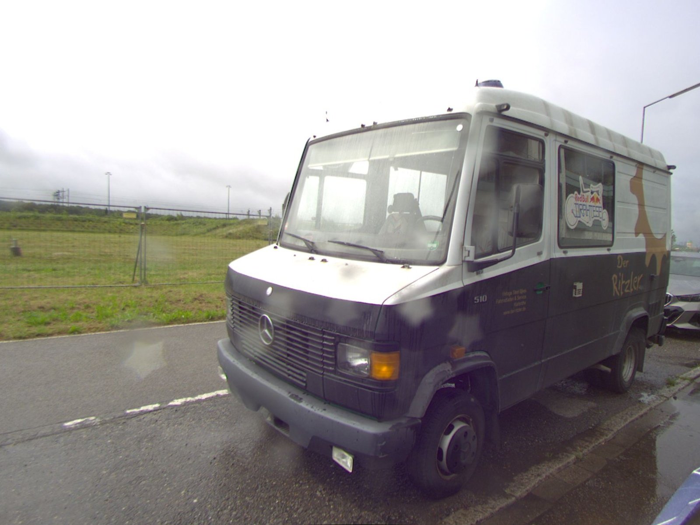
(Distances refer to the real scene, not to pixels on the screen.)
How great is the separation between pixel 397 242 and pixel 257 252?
131 cm

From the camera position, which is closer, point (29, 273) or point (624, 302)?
point (624, 302)

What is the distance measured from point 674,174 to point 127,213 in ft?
35.0

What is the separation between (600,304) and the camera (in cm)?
387

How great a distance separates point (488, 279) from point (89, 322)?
19.1 feet

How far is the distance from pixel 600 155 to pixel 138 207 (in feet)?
32.3

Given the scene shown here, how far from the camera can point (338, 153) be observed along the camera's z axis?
142 inches

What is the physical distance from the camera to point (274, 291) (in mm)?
2811

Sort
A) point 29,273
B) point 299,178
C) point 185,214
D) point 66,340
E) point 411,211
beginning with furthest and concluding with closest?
point 29,273 > point 185,214 > point 66,340 > point 411,211 > point 299,178

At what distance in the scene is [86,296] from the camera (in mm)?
8692

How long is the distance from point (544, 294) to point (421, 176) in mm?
2398

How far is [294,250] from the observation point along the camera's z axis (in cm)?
349

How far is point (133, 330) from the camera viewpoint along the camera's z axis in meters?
6.15

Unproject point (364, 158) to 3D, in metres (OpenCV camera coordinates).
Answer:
(0.11, -0.78, 3.38)

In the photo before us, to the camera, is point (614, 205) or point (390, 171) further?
point (390, 171)

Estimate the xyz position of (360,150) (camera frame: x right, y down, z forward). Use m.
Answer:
(0.09, -0.86, 3.47)

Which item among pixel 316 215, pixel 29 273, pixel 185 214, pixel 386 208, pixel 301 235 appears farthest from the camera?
pixel 29 273

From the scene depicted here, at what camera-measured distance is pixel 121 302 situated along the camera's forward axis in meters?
7.76

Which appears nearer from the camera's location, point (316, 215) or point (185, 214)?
point (316, 215)

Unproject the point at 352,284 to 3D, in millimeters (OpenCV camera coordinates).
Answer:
(19, 121, 2494)

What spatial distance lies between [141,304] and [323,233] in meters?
5.20

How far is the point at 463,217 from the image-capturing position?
2567mm

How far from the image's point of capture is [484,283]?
2.63 m
